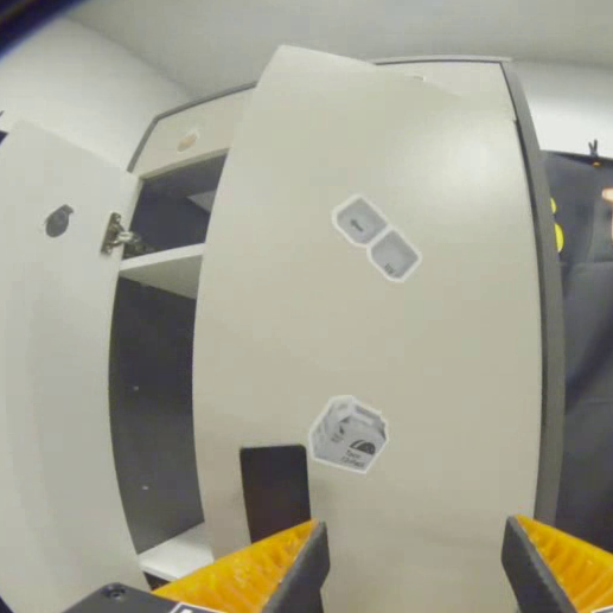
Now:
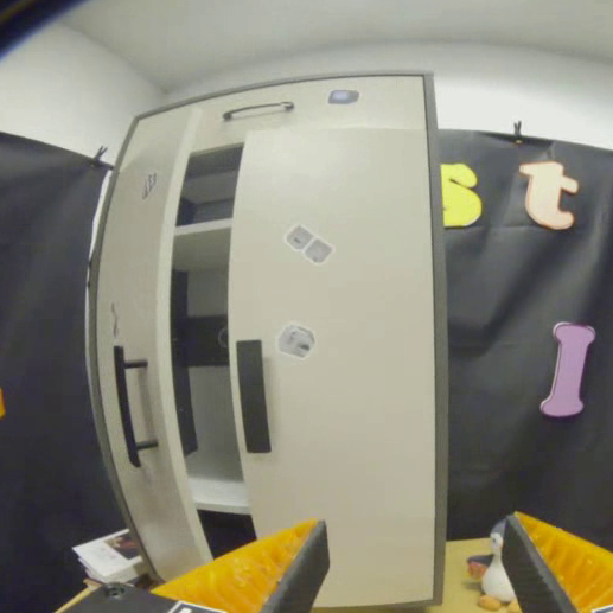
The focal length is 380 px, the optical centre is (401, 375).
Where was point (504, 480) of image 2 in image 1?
hidden
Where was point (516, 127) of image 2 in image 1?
[592, 147]
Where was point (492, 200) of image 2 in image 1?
[575, 231]
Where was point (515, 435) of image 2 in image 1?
[598, 506]
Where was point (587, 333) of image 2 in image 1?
out of view
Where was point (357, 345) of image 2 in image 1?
[438, 431]
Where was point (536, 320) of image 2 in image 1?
out of view
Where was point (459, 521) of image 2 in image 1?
hidden
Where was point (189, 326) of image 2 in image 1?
hidden
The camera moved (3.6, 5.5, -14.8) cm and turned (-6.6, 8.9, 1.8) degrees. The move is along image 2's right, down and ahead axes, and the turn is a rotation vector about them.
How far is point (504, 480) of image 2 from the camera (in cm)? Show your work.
Same point in image 1: hidden, so can't triangulate
Depth by eye ≈ 102.7 cm
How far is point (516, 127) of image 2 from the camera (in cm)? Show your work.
Same point in image 1: (592, 147)
Lens distortion: too large to triangulate
Depth by eye ≈ 95.6 cm
